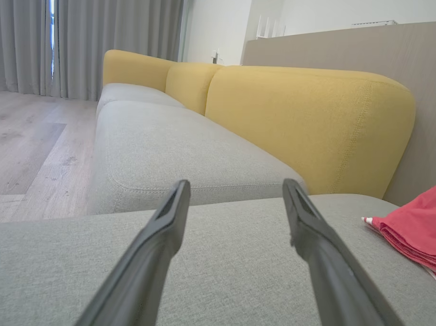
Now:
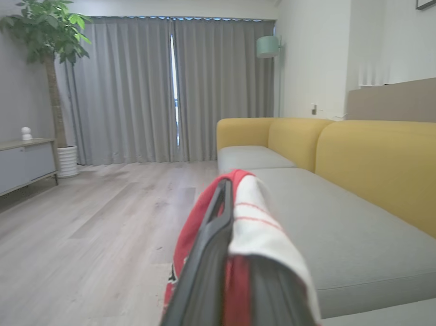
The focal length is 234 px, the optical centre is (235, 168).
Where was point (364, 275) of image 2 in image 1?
[208, 181]
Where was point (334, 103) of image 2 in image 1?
[233, 52]
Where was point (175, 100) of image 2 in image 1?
[52, 15]
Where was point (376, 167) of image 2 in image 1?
[252, 105]
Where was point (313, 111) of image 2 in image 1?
[214, 60]
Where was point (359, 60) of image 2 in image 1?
[261, 10]
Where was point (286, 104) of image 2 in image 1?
[190, 51]
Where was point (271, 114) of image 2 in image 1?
[174, 58]
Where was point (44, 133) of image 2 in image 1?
out of view
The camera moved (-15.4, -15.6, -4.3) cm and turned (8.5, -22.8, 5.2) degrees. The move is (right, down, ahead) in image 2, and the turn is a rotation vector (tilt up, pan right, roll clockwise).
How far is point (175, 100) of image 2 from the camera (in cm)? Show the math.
Match in image 1: (52, 15)
Lens distortion: too large to triangulate
Depth by eye ≈ 340.9 cm
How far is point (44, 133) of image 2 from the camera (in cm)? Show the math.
Match in image 1: out of view, so can't triangulate
Depth by eye ≈ 265.6 cm
